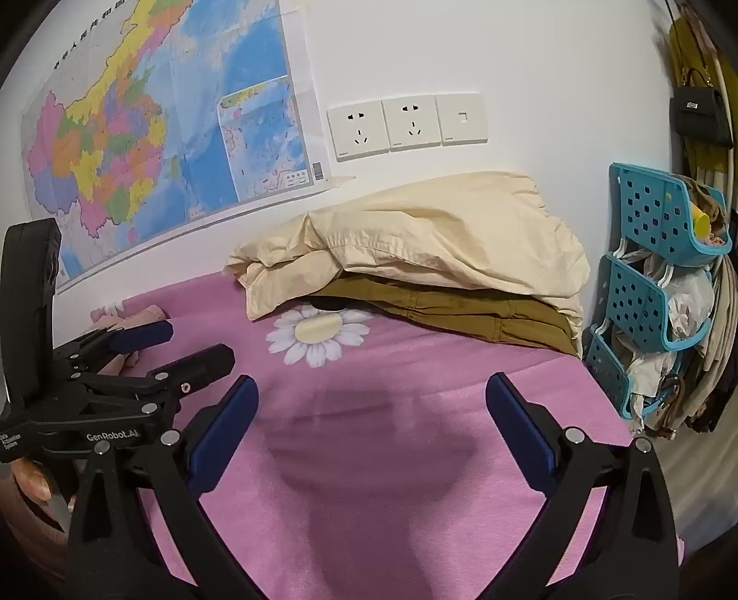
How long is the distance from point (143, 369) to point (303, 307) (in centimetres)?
27.1

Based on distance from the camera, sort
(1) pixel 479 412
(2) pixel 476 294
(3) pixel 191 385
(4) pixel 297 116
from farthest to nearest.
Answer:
(4) pixel 297 116, (2) pixel 476 294, (1) pixel 479 412, (3) pixel 191 385

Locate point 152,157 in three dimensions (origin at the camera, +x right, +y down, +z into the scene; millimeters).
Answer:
(-410, -271, 369)

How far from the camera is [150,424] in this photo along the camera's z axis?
82mm

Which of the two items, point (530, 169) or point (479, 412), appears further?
point (530, 169)

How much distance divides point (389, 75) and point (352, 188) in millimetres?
209

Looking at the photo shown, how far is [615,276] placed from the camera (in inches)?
19.93

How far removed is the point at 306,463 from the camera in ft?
0.64

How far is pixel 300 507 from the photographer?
0.16 metres

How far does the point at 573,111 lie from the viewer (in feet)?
1.20

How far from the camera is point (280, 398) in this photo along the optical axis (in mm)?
257

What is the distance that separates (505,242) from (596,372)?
2.142 feet

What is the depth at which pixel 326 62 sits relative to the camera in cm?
33.1

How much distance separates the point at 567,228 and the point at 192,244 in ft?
2.10

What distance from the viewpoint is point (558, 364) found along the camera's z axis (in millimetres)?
229

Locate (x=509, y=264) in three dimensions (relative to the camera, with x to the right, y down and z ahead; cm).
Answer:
(13.8, -3.7, 26.0)

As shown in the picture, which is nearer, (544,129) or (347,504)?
(347,504)

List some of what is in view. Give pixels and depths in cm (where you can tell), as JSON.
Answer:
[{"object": "teal tiered rack", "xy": [655, 277]}, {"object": "cream garment", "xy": [429, 240], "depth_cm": 26.1}, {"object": "sheet", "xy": [392, 462], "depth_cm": 19.0}]
